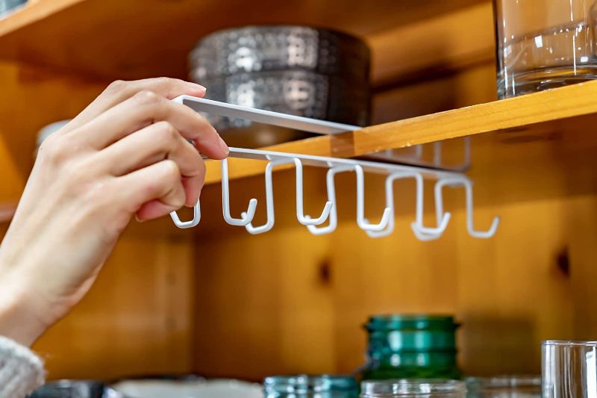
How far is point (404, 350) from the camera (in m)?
1.024
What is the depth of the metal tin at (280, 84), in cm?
100.0
